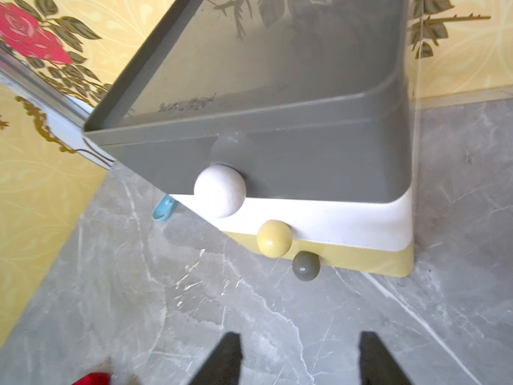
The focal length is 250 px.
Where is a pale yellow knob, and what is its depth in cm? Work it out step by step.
Position in the image: (274, 233)
Endpoints: (274, 220), (274, 257)
Span in the image = 257 - 220 = 37 px
Physical span ≈ 2.8 cm
Depth = focal length * physical span / span in the image = 250 * 2.8 / 37 = 18.9 cm
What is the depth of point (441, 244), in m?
0.257
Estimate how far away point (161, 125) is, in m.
0.133
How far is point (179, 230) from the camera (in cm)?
41.4
